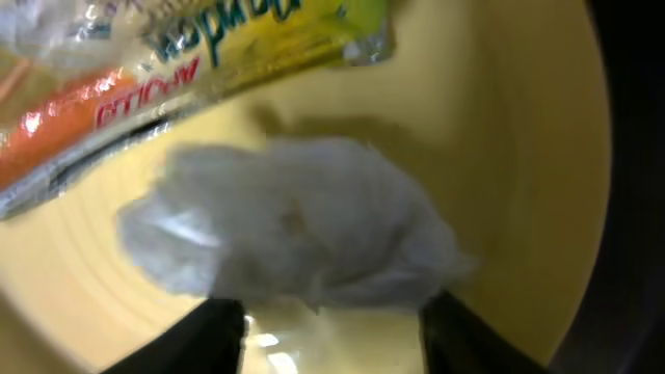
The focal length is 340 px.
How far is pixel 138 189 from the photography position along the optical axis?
9.3 centimetres

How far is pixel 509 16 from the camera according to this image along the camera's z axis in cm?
7.8

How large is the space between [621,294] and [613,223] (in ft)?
0.071

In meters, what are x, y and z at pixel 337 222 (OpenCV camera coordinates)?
(0.002, 0.009, 0.084)

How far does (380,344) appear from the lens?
0.095 m

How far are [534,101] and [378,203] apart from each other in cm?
4.5

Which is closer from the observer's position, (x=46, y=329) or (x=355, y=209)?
(x=355, y=209)

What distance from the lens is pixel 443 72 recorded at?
0.087 metres

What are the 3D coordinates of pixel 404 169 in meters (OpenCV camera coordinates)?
(0.020, -0.004, 0.089)

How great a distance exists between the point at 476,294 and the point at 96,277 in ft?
0.367

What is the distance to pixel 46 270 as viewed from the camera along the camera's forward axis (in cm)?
10.0

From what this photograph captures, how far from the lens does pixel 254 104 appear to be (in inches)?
3.44

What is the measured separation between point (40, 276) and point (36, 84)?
5.7cm

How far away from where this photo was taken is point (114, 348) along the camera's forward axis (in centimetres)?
10.4

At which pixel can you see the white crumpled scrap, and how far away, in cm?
(301,224), 8.5 cm

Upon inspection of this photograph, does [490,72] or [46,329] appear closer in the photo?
[490,72]

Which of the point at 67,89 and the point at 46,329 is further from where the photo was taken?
the point at 46,329

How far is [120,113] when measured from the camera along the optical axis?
84 millimetres
